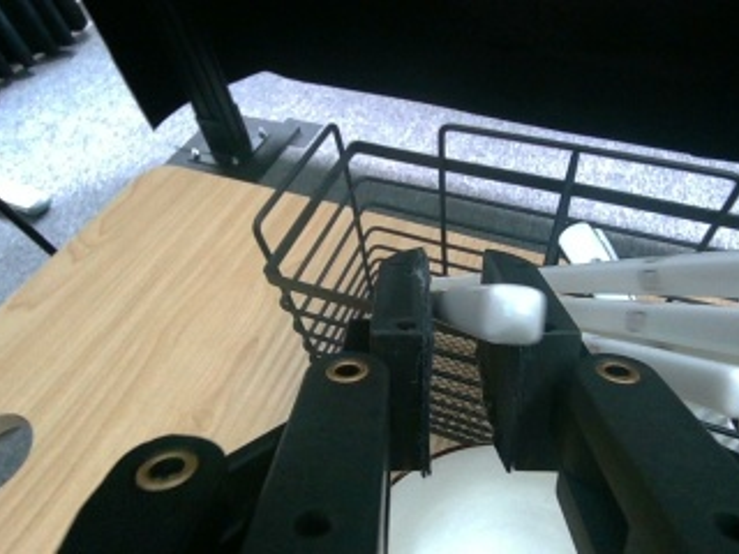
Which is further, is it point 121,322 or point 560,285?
point 121,322

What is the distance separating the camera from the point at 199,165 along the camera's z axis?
4.774ft

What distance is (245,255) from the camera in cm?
37.6

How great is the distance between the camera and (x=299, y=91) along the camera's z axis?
1.641 m

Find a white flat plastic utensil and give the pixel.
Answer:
[490, 312]

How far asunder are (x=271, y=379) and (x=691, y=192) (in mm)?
1204

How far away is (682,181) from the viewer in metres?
1.168

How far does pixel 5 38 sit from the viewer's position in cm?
184.6

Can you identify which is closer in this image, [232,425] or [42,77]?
[232,425]

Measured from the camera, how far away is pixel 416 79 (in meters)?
1.221

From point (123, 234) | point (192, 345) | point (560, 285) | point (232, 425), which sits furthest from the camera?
point (123, 234)

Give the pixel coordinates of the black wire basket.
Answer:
[310,261]

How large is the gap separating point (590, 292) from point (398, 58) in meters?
1.211

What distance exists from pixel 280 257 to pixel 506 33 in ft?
3.376

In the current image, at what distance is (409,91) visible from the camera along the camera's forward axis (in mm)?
1258

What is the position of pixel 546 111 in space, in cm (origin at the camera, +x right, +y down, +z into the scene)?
(40.4, -37.7, 111.8)

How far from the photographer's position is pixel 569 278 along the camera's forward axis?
11.9 cm

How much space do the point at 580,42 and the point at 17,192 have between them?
58.21 inches

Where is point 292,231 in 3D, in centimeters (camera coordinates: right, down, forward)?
(-3.0, -1.7, 19.8)
